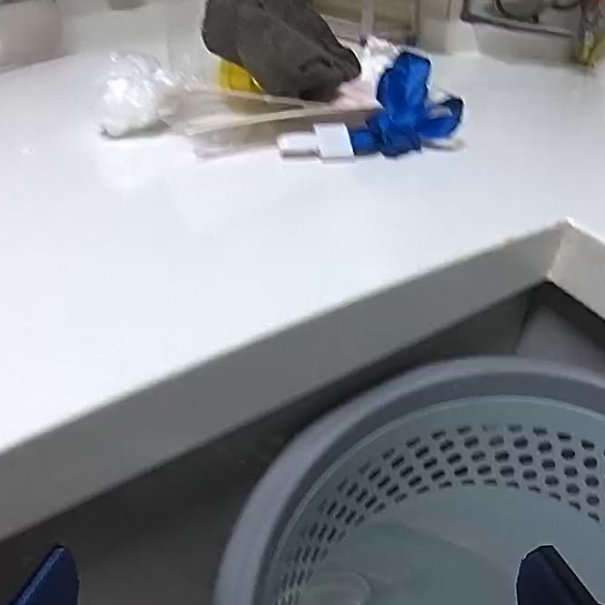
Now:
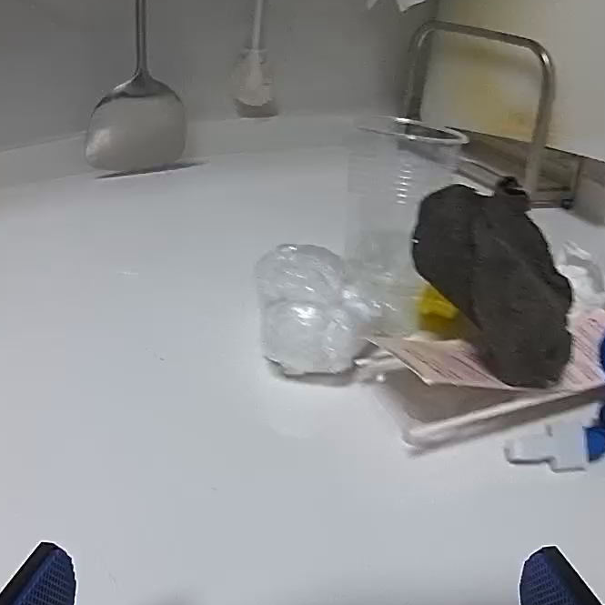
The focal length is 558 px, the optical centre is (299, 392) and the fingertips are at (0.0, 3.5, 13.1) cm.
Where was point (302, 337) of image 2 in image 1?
[116, 102]
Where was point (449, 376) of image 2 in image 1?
[227, 104]
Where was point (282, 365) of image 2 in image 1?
[107, 129]
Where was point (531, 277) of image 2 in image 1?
[287, 28]
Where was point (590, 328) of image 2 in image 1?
[373, 79]
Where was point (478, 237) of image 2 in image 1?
[242, 9]
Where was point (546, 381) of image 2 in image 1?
[316, 103]
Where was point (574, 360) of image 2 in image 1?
[350, 97]
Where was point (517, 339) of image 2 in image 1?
[270, 62]
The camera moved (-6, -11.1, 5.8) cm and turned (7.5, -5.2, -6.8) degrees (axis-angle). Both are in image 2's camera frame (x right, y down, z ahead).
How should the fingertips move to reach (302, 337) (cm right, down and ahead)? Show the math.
Same point in image 1: (116, 102)
Lens distortion: too large to triangulate
Depth by eye ≈ 23.9 cm
Right of the camera = (x - centre x) * depth / focal length = (302 - 299) * 23.9 / 558 = 0.1 cm
Down from the camera = (y - centre y) * depth / focal length = (337 - 392) * 23.9 / 558 = -2.4 cm
From the fingertips = (right, down, depth) - fingertips = (0.1, -2.4, 23.9) - (0.0, 3.5, 13.1) = (0.1, -5.9, 10.8) cm
Is that point where the fingertips would close? no
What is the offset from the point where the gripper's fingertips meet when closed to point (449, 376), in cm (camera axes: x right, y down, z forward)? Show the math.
Same point in image 1: (227, 104)
Lens distortion: too large to triangulate
Depth by eye ≈ 20.6 cm
Right of the camera ≈ 5.7 cm
Down from the camera ≈ -0.6 cm
From the fingertips = (right, down, depth) - fingertips = (5.7, -0.6, 20.6) - (0.0, 3.5, 13.1) = (5.7, -4.1, 7.5) cm
Is that point where the fingertips would close? no
